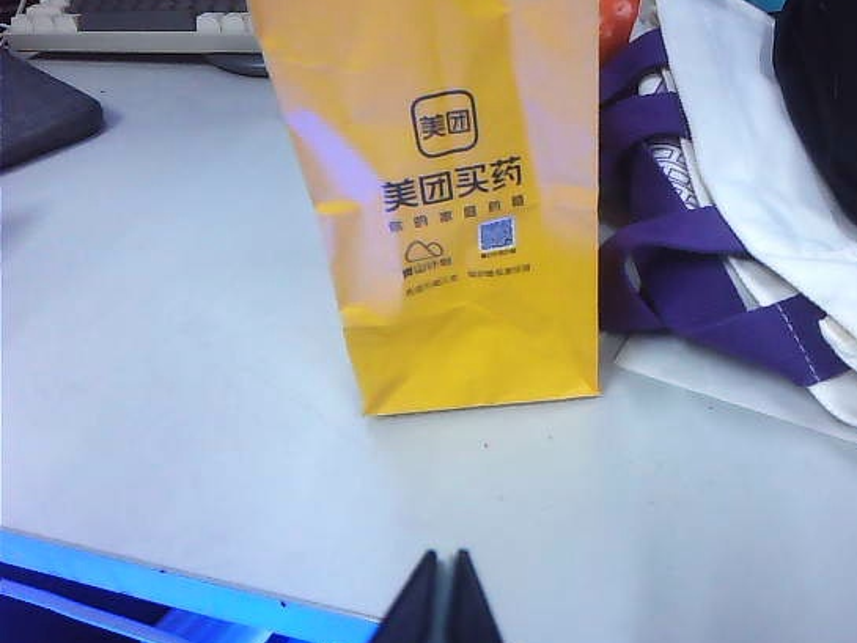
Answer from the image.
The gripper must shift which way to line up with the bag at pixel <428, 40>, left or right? Left
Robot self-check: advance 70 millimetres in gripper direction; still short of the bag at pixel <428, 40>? Yes
